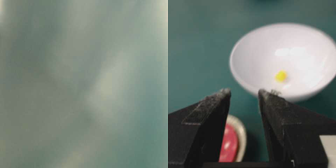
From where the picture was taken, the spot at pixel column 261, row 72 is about 372 mm away.
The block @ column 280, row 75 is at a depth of 354 mm.
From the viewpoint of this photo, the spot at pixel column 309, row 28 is 359 mm away.
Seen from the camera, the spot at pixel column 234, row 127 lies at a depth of 301 mm.
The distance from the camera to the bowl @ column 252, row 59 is 374 mm.
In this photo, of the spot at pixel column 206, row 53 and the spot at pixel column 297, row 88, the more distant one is the spot at pixel column 206, row 53.
